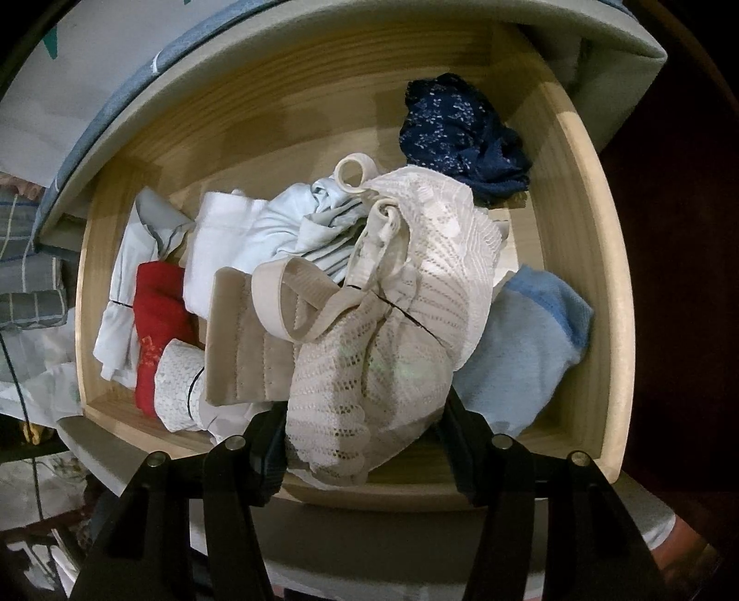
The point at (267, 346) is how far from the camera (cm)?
Roughly 9.5 centimeters.
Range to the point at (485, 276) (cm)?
Its depth is about 10.0 centimeters.
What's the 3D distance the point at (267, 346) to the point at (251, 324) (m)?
Straight line: 0.009 meters.
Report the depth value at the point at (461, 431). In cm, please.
It's roughly 8.0 centimeters from the lens.
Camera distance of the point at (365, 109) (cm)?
I'd estimate 19.2 centimeters.
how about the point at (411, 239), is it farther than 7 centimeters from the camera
Yes.
